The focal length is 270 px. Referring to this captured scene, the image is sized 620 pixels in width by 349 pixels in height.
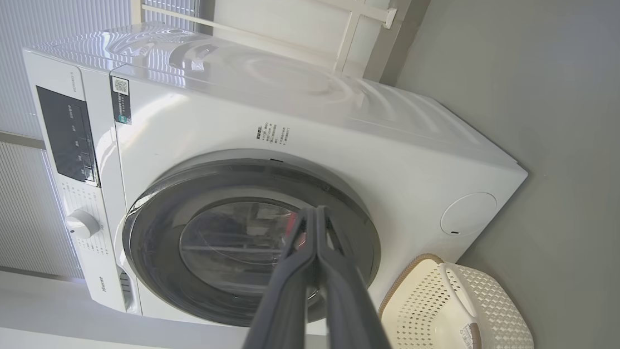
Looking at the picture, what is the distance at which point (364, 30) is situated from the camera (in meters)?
0.983

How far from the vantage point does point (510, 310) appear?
1.309 ft

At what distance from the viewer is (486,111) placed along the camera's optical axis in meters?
0.578

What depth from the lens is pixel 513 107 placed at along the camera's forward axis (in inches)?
20.43

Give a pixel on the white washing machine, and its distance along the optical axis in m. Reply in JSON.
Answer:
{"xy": [341, 132], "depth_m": 0.376}

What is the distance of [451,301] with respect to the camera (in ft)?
1.862

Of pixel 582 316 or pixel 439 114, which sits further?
pixel 439 114

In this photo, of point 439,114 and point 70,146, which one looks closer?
point 70,146

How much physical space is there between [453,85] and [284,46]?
1.935 feet

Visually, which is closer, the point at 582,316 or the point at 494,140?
the point at 582,316

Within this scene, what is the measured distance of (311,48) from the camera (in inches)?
38.81

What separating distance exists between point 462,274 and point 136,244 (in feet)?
1.729

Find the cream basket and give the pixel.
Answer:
(452,316)

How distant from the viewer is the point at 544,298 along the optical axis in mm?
399

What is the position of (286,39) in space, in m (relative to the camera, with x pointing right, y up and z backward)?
(-0.085, 0.490, -0.962)

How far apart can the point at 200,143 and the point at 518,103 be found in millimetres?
578

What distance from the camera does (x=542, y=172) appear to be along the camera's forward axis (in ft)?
1.435

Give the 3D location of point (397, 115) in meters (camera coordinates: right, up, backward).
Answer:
(0.152, 0.103, -0.468)

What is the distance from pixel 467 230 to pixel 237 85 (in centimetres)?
46.5

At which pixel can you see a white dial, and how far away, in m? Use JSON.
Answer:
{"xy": [82, 223], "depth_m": 0.455}
